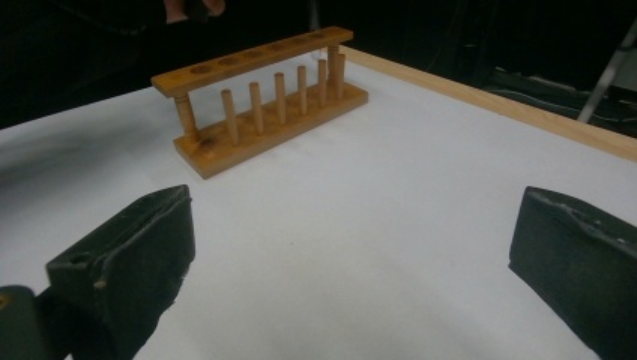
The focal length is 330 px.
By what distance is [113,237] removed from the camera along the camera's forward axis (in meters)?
0.063

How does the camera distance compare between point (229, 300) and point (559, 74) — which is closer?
point (229, 300)

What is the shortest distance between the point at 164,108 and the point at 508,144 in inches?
16.69

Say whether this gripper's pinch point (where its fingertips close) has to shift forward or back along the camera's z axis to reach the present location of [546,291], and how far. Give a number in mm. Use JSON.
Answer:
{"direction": "back", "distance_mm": 34}

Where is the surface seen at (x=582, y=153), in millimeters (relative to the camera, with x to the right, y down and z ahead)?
(279, -29, 340)

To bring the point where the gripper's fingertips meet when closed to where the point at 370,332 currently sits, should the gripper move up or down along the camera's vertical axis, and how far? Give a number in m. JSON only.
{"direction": "down", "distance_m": 0.087}

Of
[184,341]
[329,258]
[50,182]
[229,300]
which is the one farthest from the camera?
[50,182]

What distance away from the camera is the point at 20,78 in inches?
10.60

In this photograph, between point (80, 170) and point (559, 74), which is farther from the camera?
point (559, 74)

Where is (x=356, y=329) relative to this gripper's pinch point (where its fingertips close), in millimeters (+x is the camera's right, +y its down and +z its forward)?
(16, 85, 92)

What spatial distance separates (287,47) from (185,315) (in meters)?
0.286

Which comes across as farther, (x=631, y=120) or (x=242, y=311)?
(x=631, y=120)

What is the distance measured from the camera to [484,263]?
0.240 metres

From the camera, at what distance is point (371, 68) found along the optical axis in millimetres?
574

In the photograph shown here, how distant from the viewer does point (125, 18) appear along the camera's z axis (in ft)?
0.976

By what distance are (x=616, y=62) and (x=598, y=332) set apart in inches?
66.22

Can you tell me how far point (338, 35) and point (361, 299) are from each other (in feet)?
1.015

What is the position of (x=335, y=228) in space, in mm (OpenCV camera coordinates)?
(15, 39, 269)

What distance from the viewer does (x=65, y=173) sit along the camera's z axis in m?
0.329

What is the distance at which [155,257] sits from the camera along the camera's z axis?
0.234 ft

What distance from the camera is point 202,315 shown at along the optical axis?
0.212 meters

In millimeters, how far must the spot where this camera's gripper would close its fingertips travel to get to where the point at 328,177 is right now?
206

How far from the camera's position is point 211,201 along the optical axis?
11.59 inches

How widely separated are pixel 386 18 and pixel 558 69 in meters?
1.103

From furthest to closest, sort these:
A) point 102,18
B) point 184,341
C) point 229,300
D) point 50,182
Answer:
point 50,182 > point 102,18 > point 229,300 > point 184,341

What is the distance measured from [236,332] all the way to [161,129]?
10.99 inches

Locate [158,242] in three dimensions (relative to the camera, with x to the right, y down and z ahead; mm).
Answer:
(-35, 14, 72)
